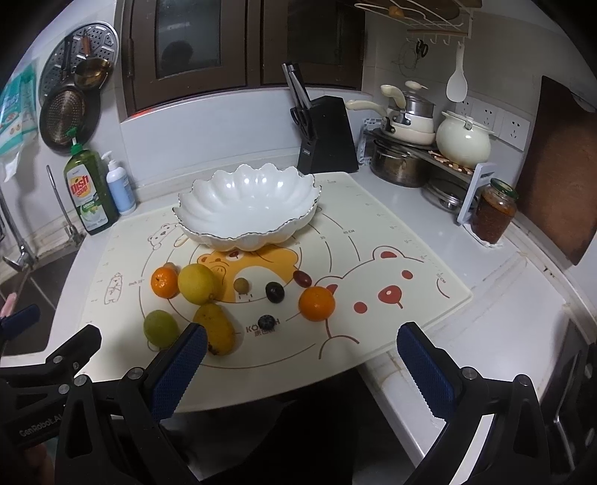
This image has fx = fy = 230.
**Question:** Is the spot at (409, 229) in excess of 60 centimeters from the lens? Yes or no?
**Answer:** No.

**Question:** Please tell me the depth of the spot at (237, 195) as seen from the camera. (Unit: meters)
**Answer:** About 0.508 meters.

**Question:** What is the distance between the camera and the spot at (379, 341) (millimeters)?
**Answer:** About 271 millimeters.

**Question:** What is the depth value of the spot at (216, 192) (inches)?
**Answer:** About 19.3 inches.

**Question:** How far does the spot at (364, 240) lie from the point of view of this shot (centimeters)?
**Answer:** About 42.3 centimeters.

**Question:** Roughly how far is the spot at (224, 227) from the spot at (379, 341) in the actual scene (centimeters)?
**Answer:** About 34.8 centimeters.

